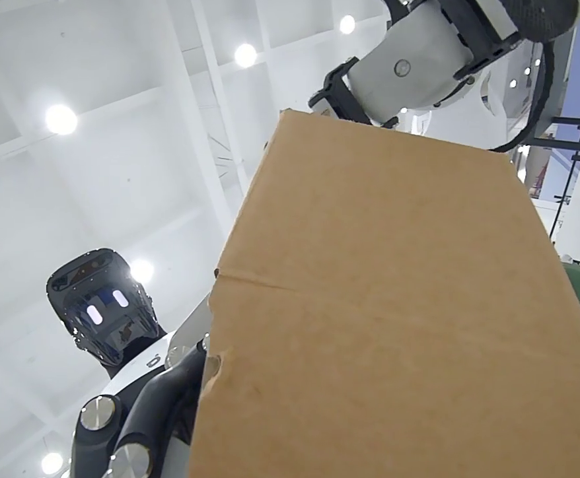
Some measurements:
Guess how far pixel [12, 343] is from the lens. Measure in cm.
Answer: Looks like 282.7 cm.
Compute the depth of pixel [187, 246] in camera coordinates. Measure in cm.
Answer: 356.3 cm, roughly.
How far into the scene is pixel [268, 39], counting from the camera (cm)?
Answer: Depth: 348.9 cm.
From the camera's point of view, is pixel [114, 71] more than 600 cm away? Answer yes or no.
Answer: No.
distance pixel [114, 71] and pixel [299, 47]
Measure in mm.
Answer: Approximately 2077 mm.
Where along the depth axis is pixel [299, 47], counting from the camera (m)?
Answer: Approximately 3.742 m.
